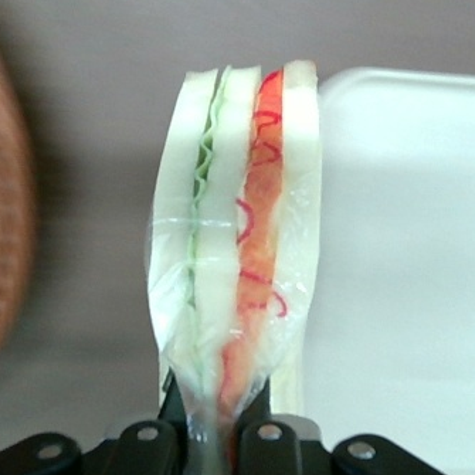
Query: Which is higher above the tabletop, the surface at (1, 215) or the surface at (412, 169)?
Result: the surface at (1, 215)
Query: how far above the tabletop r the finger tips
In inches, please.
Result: ~5.8 inches
